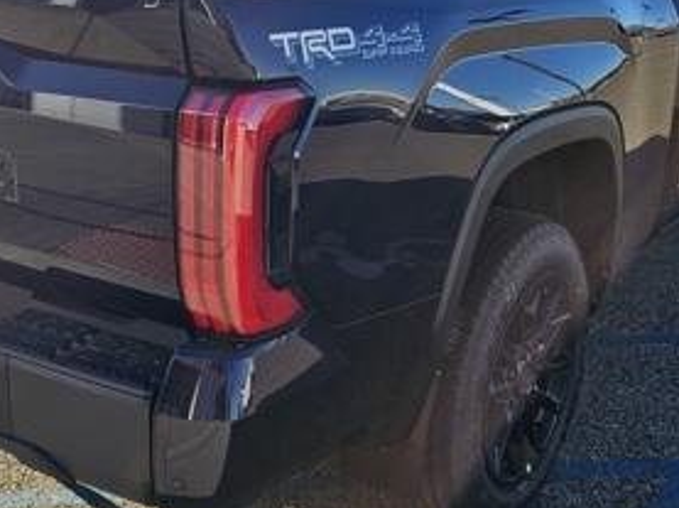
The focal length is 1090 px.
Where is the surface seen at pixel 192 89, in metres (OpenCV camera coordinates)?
(-0.25, -0.28, 1.85)

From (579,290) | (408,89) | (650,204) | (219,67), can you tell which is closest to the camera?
(219,67)

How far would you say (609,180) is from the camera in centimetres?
321

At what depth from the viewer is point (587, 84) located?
292 centimetres

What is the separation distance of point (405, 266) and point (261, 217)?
0.48 meters

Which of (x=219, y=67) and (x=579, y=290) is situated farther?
(x=579, y=290)

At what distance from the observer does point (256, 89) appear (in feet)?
6.09

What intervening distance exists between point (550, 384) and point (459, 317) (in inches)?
25.0

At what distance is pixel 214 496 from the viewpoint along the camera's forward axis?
200 cm

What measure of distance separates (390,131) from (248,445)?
2.19 ft

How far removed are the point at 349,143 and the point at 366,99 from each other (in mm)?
102

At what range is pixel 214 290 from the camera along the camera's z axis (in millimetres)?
1928

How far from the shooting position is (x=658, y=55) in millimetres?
3409

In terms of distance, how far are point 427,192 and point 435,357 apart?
40 cm

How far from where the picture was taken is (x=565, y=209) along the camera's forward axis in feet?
10.7

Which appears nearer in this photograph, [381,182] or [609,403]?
[381,182]

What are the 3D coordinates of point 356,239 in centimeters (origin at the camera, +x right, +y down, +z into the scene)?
(3, -3, 212)

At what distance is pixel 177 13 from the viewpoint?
6.02 feet

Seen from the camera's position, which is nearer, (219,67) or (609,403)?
(219,67)

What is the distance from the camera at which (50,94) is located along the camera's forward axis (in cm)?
200

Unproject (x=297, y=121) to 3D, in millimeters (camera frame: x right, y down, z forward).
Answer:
(-74, -234, 1906)

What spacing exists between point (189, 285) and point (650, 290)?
3.33m

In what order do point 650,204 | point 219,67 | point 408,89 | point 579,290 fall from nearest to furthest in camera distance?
point 219,67 < point 408,89 < point 579,290 < point 650,204
